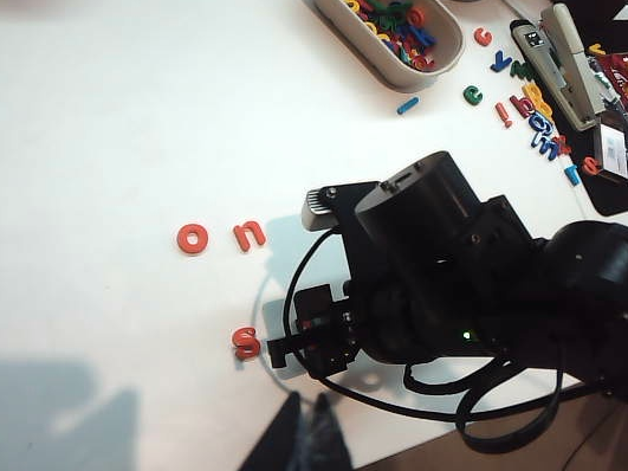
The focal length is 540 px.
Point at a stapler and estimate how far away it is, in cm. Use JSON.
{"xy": [570, 81], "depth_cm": 66.8}
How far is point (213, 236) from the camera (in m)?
0.454
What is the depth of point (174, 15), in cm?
52.7
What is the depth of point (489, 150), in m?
0.616
